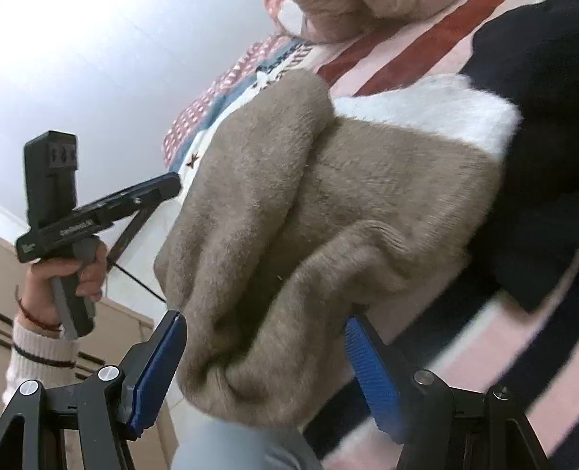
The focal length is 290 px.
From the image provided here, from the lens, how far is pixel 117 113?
1.65m

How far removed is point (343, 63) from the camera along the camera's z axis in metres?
0.39

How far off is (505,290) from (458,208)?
6.9 cm

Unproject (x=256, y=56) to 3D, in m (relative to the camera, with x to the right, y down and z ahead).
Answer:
(-0.080, -0.494, 0.696)

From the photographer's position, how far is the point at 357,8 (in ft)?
1.21

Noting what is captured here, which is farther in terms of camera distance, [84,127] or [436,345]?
[84,127]

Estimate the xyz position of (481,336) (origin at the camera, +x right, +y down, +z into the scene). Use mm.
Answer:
(113, 57, 136)

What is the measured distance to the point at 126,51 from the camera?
146.3 centimetres

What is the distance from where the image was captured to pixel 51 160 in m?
0.19

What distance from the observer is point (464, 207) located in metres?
0.12

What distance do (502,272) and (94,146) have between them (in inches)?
88.75

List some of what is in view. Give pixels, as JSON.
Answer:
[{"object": "sweater", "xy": [316, 206]}, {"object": "navy garment", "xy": [577, 135]}, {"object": "white band", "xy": [425, 111]}]

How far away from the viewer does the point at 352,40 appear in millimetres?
422

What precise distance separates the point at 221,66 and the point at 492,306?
2.19 meters

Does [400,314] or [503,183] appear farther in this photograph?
[400,314]

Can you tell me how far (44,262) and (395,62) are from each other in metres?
0.46

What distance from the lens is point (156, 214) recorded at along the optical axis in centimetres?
211.6
